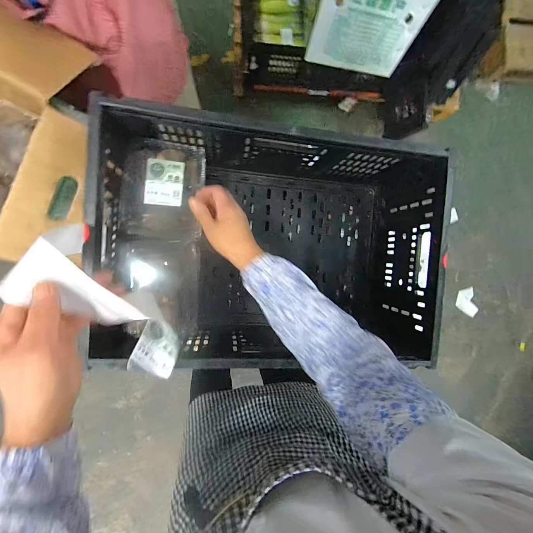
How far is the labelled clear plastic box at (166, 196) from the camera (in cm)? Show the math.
Edges: (160, 140), (161, 240)
Real span ≈ 17.8 cm
Apparent span = √((161 − 160)² + (240 − 140)²) = 100 px
Focal length ≈ 260 px
Distance = focal length × real span ÷ apparent span = 260 × 17.8 ÷ 100 = 46.3 cm
